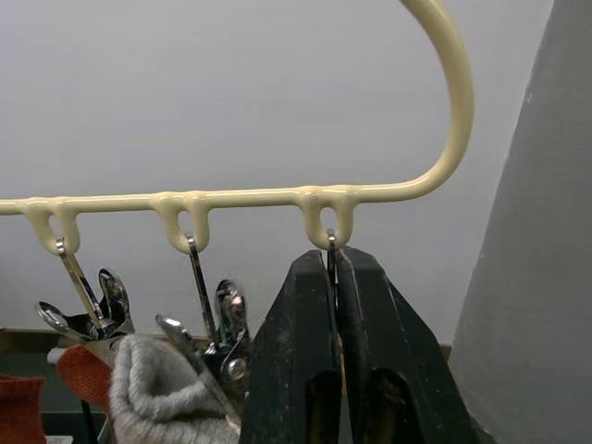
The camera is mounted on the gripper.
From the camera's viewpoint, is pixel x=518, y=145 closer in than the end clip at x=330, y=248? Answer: no
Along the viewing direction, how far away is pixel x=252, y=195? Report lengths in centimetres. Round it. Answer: 11 centimetres
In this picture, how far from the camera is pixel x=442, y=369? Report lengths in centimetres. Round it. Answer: 6 centimetres
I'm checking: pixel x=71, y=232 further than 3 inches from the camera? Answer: yes
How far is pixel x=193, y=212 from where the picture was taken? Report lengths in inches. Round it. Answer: 4 inches
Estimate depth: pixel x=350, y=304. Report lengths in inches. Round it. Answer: 3 inches
